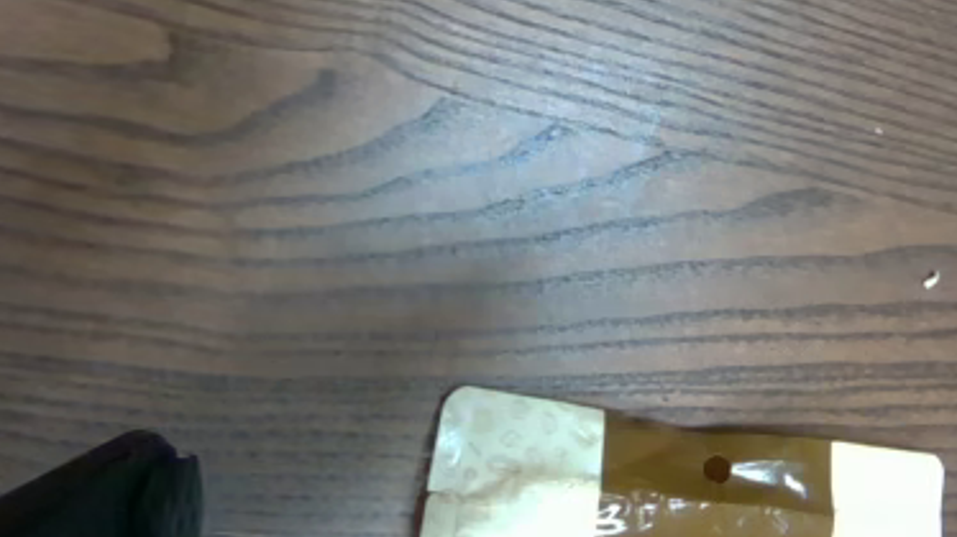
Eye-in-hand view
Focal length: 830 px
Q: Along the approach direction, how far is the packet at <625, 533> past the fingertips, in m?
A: Estimated 0.084 meters.
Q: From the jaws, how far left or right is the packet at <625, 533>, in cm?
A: It's 1.2 centimeters to the right.
